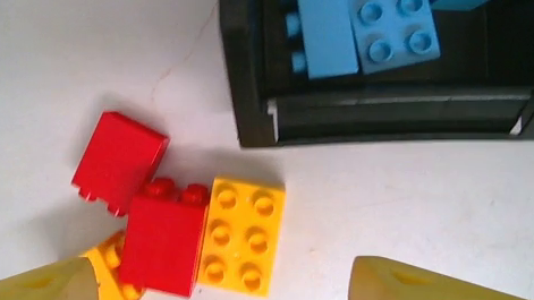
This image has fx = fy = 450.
- Would the red lego at column 125, row 152 be cut away before the middle if you cropped the photo bit by bit from its left side?
1: no
2: yes
- 2
- Suppose the image were accidentally flipped top-to-bottom. On which side of centre would the red lego at column 125, row 152 then be, left or right?
1: left
2: right
- 1
